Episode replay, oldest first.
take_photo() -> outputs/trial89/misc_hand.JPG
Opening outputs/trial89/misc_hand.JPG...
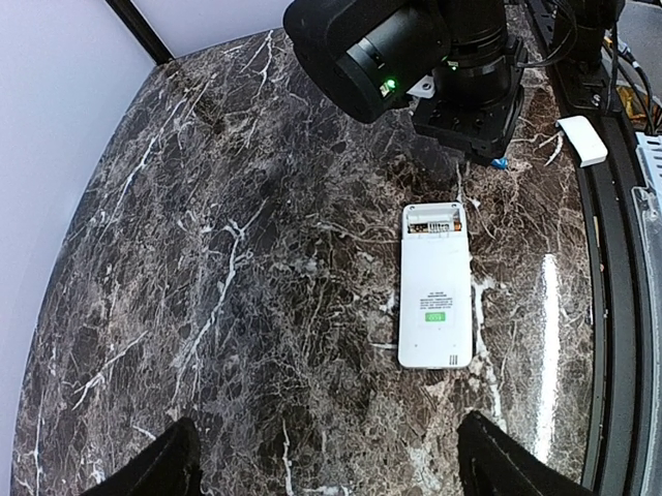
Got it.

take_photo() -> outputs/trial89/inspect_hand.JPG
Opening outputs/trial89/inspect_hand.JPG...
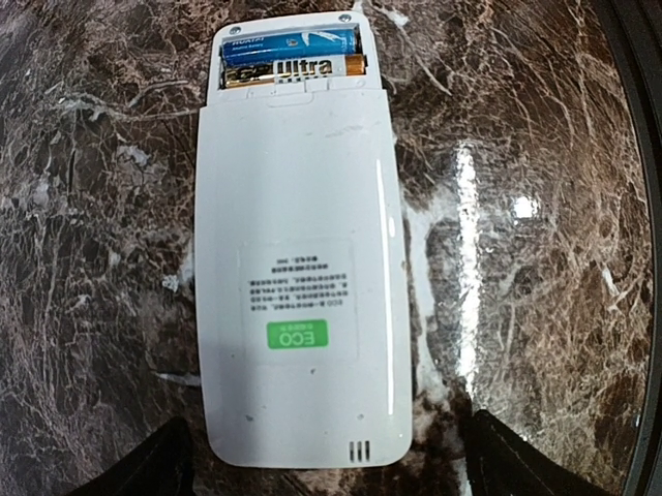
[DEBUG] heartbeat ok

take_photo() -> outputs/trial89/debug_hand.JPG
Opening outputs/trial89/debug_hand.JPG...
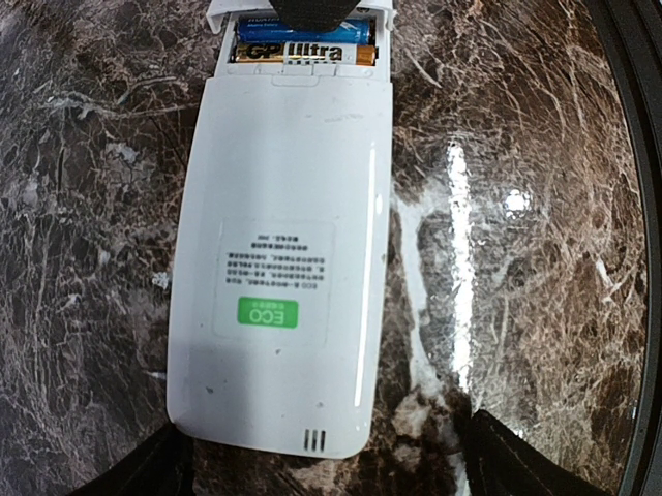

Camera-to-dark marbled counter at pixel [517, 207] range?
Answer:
4.0 inches
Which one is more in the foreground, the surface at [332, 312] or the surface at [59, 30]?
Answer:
the surface at [332, 312]
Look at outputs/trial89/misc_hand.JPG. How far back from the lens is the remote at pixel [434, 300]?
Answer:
10.0 inches
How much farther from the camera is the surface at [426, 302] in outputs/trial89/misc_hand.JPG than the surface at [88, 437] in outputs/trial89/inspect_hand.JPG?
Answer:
6.1 inches
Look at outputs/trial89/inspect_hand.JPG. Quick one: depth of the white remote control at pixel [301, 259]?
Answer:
3.4 inches
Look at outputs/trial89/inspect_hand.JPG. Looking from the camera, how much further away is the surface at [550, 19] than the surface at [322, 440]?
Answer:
1.1 inches
